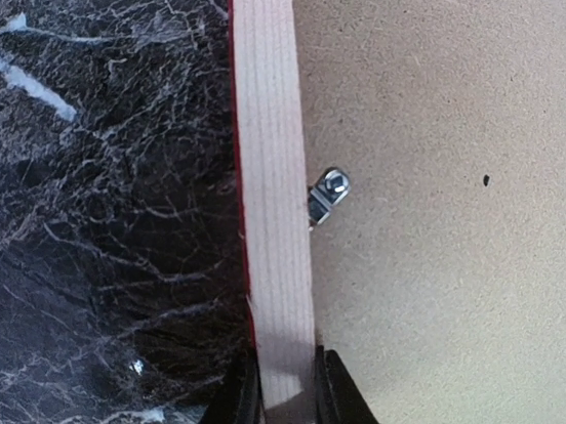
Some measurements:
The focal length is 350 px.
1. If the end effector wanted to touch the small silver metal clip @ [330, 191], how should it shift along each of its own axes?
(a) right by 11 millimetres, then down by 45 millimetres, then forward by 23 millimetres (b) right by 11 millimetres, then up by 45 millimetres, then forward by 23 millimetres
b
